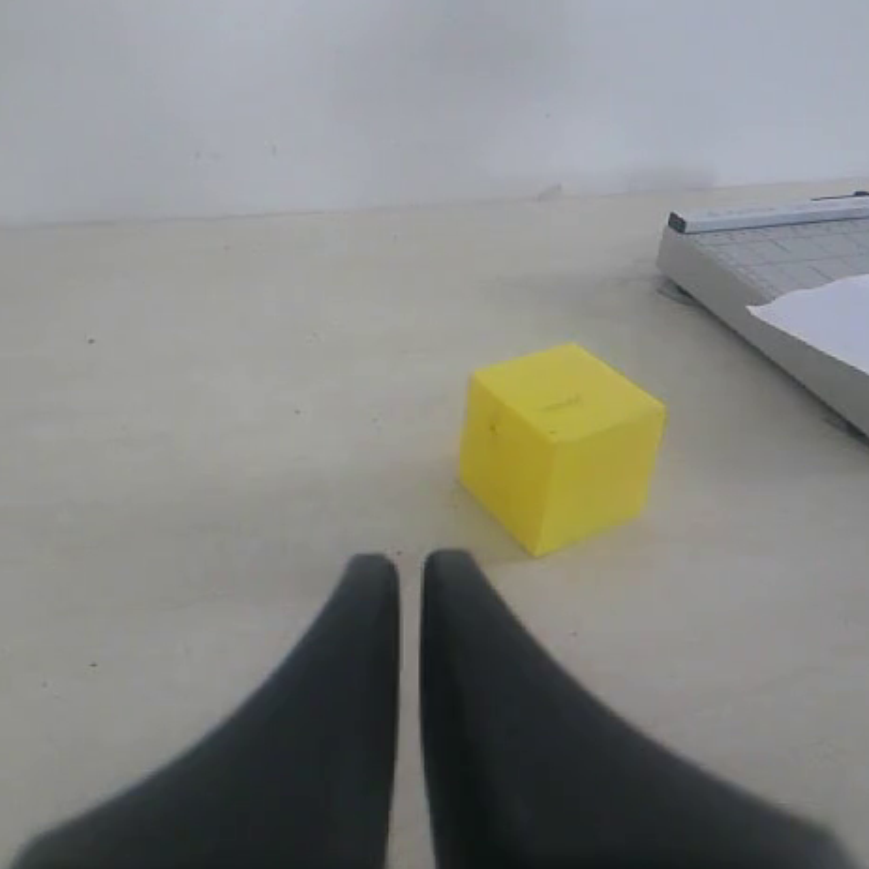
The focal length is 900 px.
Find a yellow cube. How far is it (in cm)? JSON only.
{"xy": [562, 436], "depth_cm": 35.7}
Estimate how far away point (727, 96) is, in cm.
72.7
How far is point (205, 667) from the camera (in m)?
0.32
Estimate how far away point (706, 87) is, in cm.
71.8
